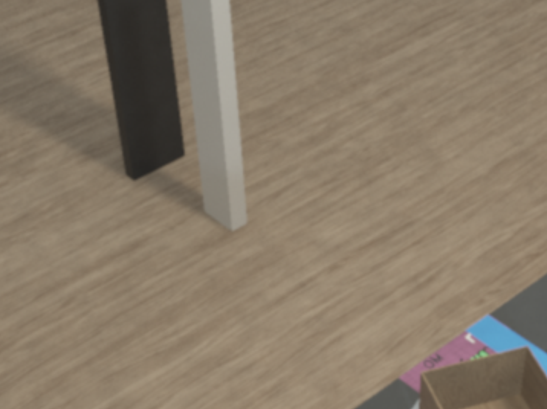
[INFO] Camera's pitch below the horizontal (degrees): 38
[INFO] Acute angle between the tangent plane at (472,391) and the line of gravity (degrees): 0
